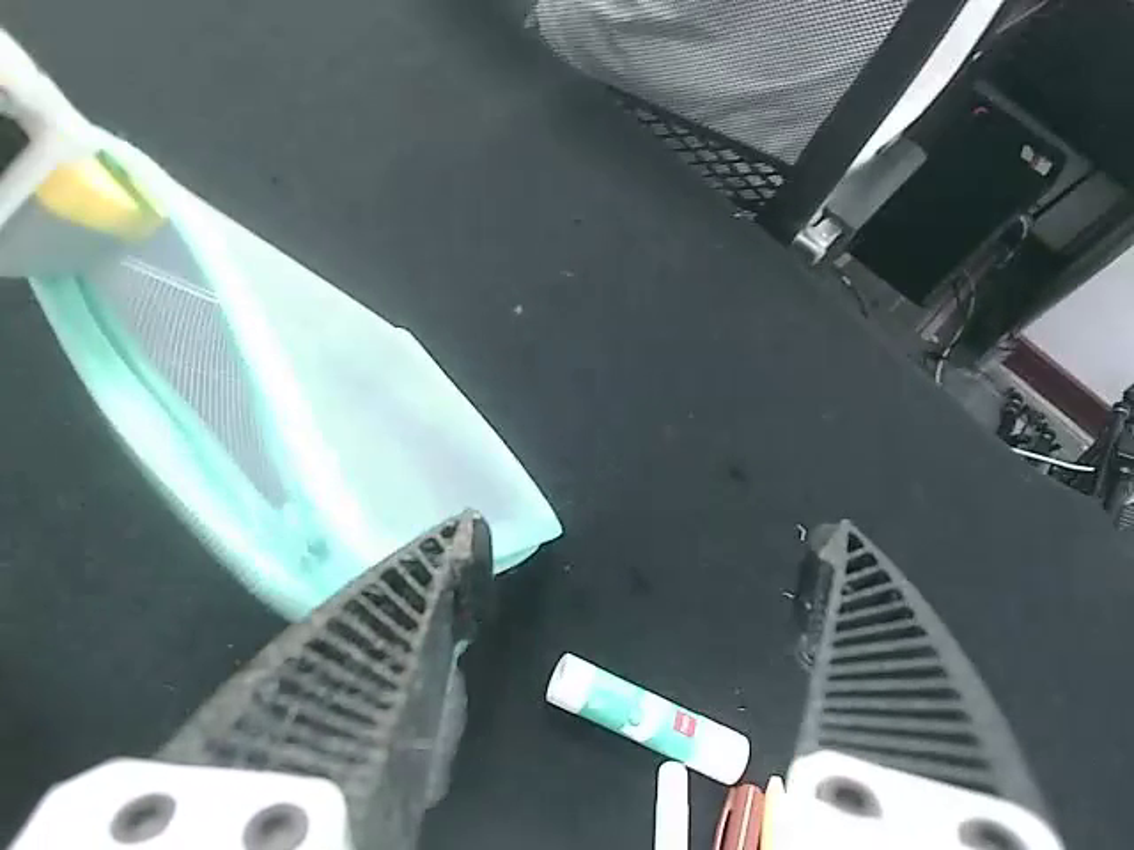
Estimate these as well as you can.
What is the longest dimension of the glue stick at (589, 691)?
8.4 centimeters.

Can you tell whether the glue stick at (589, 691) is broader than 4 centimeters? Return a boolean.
False

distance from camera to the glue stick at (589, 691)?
30.9 centimeters.

